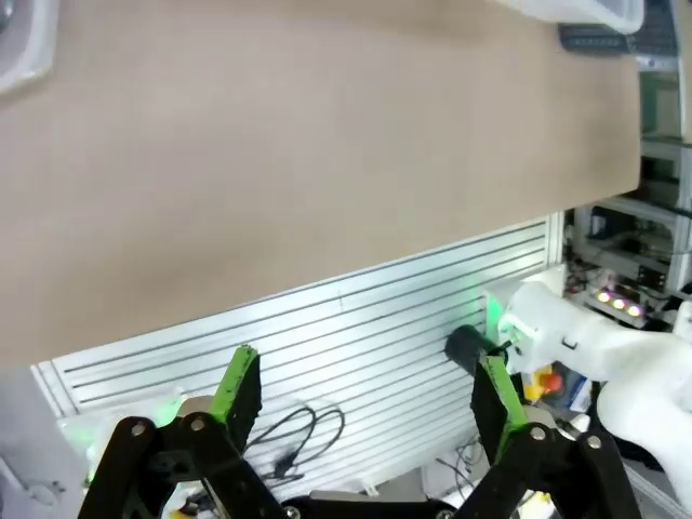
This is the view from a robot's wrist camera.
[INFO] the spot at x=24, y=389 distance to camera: 1.089 metres.
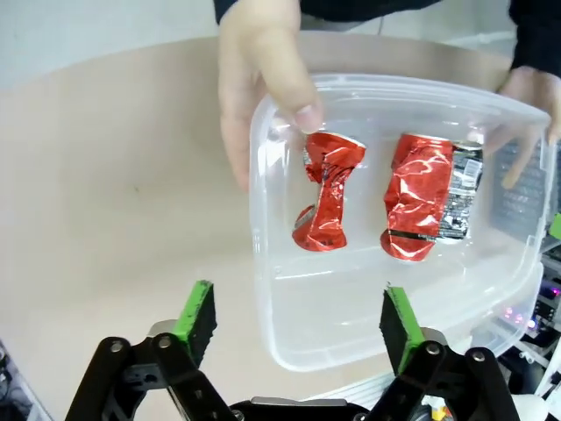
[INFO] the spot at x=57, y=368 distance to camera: 0.381 metres.
